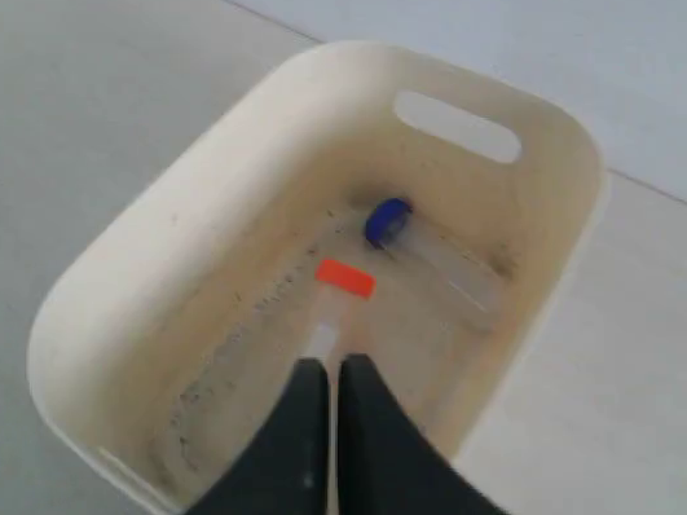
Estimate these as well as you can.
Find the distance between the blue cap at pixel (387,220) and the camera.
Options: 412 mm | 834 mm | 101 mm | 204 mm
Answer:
412 mm
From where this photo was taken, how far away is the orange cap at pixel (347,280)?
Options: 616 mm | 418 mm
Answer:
418 mm
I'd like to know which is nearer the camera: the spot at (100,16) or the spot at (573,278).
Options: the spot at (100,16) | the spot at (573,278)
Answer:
the spot at (573,278)
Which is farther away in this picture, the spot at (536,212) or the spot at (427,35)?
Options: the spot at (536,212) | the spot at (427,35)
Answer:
the spot at (427,35)
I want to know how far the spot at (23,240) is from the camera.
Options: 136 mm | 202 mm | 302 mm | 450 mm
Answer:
450 mm
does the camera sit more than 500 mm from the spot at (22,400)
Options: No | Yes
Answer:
No
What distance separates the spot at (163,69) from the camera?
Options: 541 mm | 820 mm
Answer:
541 mm
